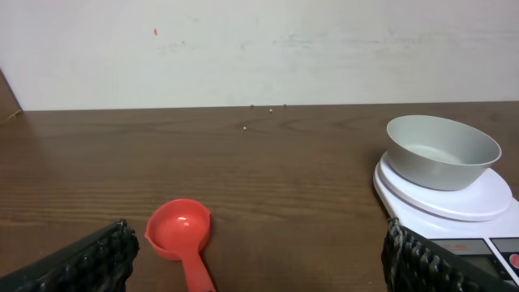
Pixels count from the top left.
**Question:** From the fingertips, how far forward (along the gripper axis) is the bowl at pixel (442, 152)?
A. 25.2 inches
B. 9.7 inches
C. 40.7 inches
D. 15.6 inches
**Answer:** B

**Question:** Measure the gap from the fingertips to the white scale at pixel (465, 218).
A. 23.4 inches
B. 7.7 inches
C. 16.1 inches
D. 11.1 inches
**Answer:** D

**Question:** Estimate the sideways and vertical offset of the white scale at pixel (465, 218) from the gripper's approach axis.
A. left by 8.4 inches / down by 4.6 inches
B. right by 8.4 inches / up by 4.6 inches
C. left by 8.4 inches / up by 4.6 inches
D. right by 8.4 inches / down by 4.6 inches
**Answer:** D

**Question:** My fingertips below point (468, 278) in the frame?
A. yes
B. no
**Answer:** B

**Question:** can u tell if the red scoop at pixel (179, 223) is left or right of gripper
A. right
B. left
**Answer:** B

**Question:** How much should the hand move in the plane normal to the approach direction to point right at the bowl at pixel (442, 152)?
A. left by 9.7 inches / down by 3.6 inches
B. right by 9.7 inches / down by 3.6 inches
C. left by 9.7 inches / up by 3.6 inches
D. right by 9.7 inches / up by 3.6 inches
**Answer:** B

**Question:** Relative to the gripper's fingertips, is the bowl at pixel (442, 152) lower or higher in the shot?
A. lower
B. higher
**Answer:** B

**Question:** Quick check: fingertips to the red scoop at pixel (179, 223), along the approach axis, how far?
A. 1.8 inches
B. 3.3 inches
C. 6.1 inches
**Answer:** C

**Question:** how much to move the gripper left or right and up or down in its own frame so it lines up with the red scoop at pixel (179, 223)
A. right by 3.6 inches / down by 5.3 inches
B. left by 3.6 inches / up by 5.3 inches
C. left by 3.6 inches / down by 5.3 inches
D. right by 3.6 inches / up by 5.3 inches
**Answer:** C

